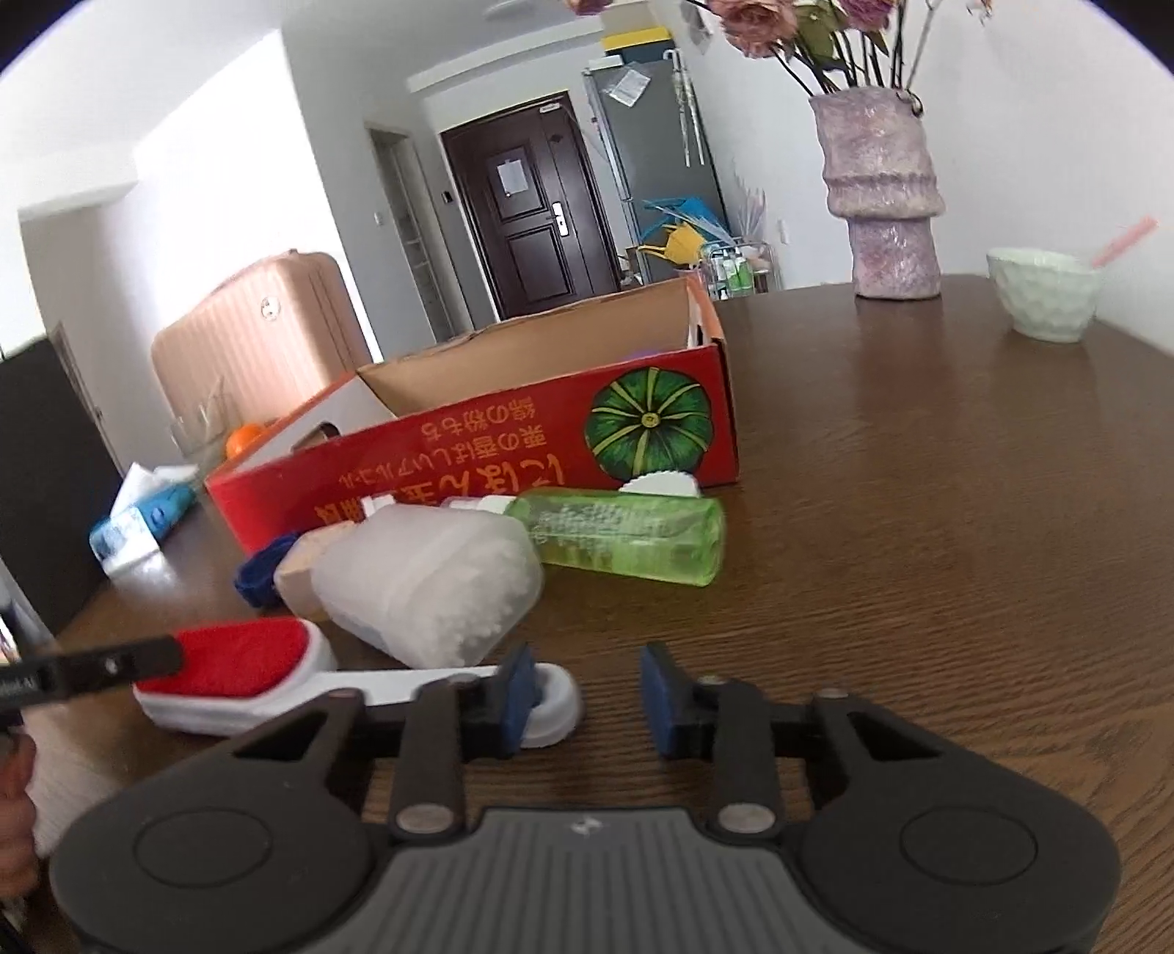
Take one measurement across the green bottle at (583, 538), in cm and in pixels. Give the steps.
True size ~ 3.1 cm
Endpoints: (582, 568), (587, 490)
Apparent size = sqrt((587 - 582)**2 + (568 - 490)**2) = 78 px
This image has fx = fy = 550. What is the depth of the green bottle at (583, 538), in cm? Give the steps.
Distance = focal length * true size / apparent size = 550 * 3.1 / 78 = 21.9 cm
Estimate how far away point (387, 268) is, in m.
2.878
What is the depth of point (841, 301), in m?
0.513
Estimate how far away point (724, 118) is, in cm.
184.7
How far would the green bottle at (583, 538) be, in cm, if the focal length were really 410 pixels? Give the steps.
Distance = focal length * true size / apparent size = 410 * 3.1 / 78 = 16.3 cm
